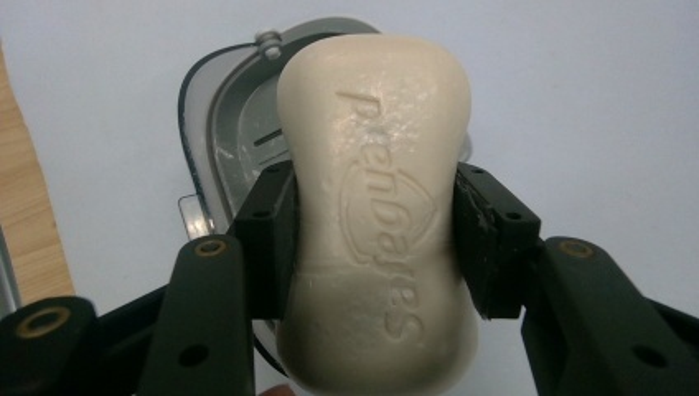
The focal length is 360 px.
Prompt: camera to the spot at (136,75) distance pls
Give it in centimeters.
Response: 17.7 cm.

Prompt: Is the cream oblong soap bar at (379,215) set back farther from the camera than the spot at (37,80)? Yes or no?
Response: No.

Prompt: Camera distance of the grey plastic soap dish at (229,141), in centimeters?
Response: 14.4 cm.

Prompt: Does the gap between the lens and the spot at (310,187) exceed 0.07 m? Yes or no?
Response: Yes.

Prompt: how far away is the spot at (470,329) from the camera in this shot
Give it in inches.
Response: 3.7 in.

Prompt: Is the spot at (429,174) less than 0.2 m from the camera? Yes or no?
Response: Yes.

